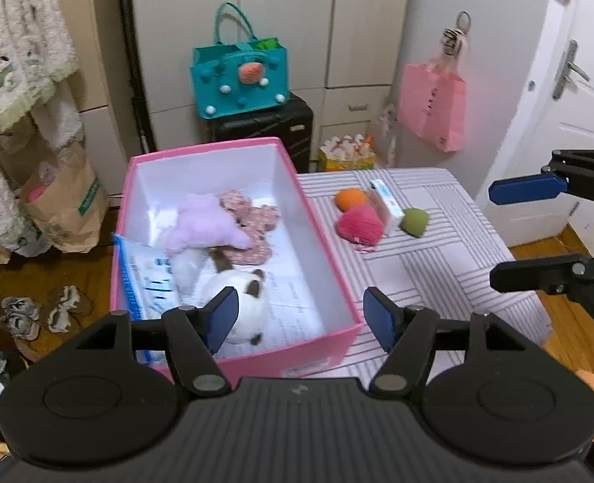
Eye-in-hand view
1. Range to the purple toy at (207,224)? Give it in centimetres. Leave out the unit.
35.4
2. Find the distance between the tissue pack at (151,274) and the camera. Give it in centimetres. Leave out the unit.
28.9
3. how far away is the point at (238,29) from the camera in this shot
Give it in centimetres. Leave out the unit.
84.6
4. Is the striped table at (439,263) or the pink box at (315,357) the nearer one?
pink box
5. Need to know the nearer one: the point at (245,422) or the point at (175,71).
point at (245,422)
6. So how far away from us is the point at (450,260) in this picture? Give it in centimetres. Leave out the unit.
42.5
